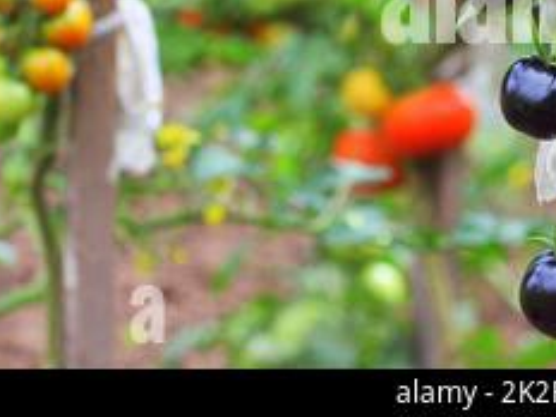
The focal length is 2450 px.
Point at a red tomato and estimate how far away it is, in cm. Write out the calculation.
Location: (430, 121)
Opposite edges: (384, 135), (473, 109)
Span in the image = sqrt((473 - 384)^2 + (135 - 109)^2) = 93 px
Actual span ≈ 6.9 cm
Depth = focal length * actual span / span in the image = 2450 * 6.9 / 93 = 181.8 cm
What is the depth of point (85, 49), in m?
1.381
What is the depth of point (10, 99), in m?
1.321
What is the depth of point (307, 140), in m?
2.032
